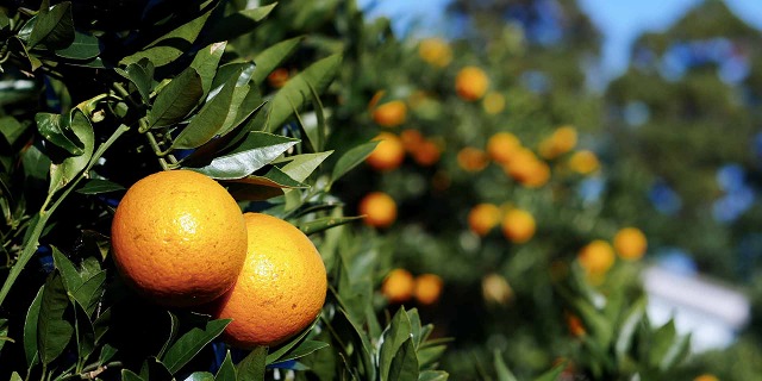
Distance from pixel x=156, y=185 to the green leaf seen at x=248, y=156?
Approx. 6.5 centimetres.
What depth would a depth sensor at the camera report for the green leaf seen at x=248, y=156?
Approx. 70.5 centimetres.
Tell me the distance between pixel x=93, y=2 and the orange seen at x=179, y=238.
Approx. 16.5 centimetres.
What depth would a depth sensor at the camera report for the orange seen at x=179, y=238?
Approx. 64.8 centimetres.
